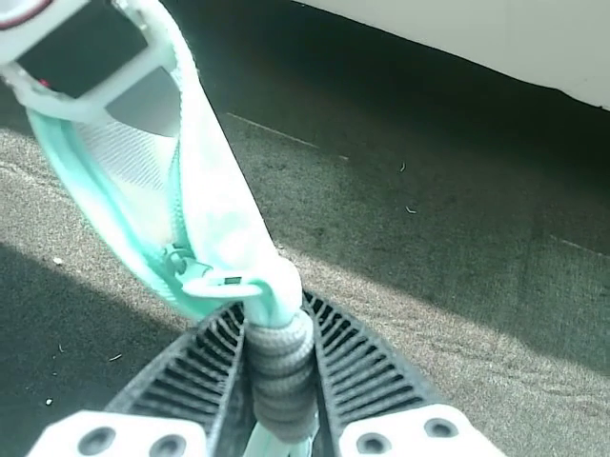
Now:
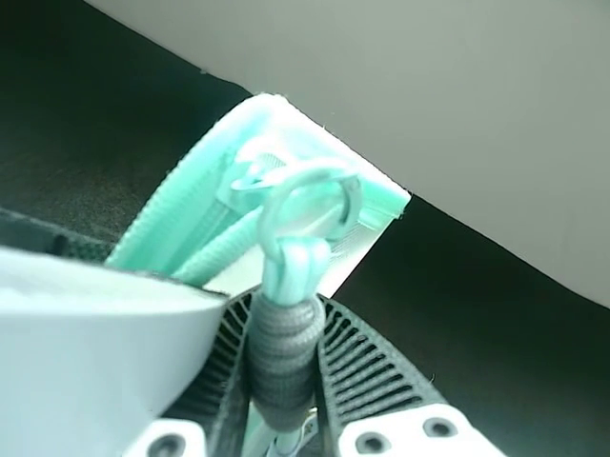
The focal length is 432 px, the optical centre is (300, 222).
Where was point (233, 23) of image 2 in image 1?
out of view
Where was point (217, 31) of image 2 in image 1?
out of view
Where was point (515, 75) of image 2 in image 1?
out of view
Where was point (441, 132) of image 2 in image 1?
out of view
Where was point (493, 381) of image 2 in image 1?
[448, 168]
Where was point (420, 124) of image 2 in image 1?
out of view
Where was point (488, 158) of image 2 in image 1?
out of view
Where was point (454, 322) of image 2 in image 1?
[412, 133]
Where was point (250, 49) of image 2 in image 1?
out of view
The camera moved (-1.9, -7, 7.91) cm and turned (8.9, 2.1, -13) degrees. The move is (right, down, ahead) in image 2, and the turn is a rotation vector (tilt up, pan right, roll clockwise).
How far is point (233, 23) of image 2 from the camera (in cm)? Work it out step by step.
Match in image 1: out of view, so can't triangulate
Depth by eye: about 38.8 cm
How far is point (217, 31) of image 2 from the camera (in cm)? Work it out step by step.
Match in image 1: out of view, so can't triangulate
Depth by eye: about 40.4 cm
